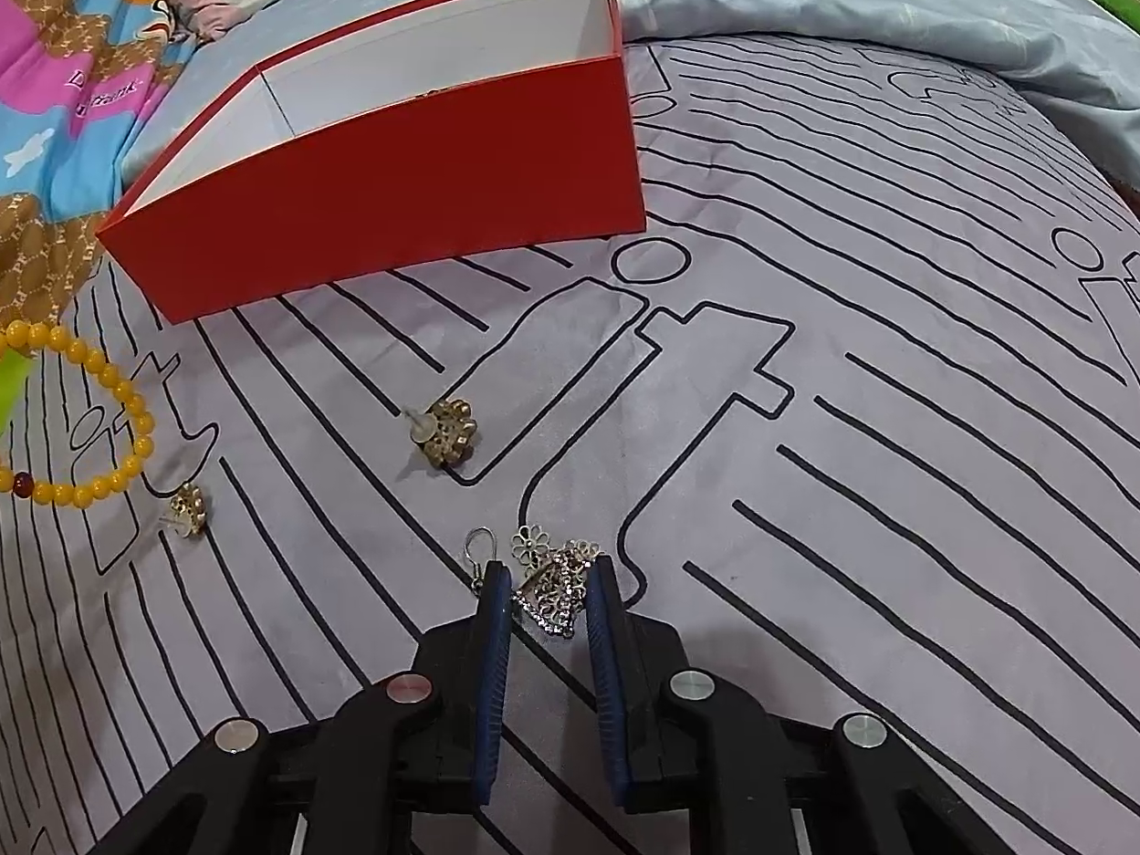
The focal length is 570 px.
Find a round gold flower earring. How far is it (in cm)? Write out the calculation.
Pixel: (446, 431)
Edge pixels: (416, 444), (477, 425)
Size in pixels = sqrt((477 - 416)^2 + (444 - 425)^2) = 64 px
Actual size ≈ 1.8 cm
Depth = focal length * actual size / size in pixels = 570 * 1.8 / 64 = 16.0 cm
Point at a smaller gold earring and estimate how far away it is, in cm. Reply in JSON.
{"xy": [188, 508], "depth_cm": 16.2}
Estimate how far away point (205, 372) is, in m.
0.20
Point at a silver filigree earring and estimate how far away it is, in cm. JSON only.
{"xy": [556, 590], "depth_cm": 12.9}
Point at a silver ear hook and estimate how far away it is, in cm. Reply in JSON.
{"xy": [480, 545], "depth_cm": 13.9}
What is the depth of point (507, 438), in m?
0.15
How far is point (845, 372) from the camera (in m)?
0.14
